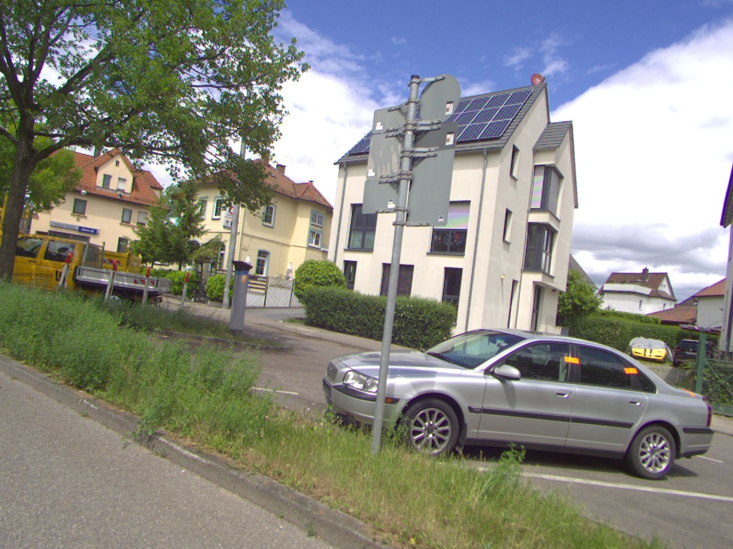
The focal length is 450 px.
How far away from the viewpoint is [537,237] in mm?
21607

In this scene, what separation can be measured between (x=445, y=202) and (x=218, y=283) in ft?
68.9

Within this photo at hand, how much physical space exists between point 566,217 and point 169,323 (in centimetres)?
2027

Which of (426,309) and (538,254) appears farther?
(538,254)

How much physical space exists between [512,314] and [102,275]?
16903mm

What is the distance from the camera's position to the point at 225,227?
27.3m

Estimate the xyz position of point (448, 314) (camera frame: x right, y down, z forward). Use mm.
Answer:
(2915, 1393, 16027)

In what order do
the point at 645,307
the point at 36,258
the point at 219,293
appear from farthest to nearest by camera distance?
the point at 645,307
the point at 219,293
the point at 36,258

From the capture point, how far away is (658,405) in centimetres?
510

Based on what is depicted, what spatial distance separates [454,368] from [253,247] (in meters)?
25.5

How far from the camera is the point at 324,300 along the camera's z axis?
18993 millimetres

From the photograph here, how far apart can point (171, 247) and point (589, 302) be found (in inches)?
988

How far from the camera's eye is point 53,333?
17.8 ft

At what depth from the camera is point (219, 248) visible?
87.8 ft

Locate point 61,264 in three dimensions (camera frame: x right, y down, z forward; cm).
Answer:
(-882, -28, 1307)

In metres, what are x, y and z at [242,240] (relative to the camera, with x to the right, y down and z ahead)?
(-7.69, -1.99, 28.07)

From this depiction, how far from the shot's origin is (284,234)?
101ft

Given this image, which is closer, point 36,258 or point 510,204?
point 36,258

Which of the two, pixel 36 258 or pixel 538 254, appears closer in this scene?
pixel 36 258

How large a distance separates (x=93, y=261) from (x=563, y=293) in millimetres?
24965

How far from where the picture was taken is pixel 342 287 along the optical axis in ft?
66.4

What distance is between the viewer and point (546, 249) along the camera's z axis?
22.2m

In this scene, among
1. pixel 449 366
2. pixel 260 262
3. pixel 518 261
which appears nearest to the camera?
pixel 449 366
